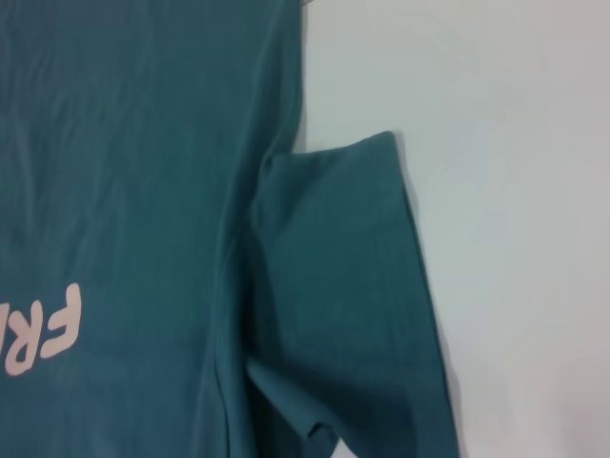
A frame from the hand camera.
Is it more than 40 inches from the camera to the spot at (218, 43)? True or false?
=> false
Verify: the spot at (63, 205) has smaller depth from the camera than the spot at (144, 250). True or false?
=> false
How far into the scene is the spot at (266, 269), counting from the camera?
=> about 13.1 inches
what is distance of the spot at (274, 118) to the camera
=> about 14.9 inches
is the spot at (283, 426) closer than 7 inches to the camera
True or false?
=> false
I'd like to know the distance between the spot at (266, 269) and the spot at (144, 250).
=> about 4.1 inches
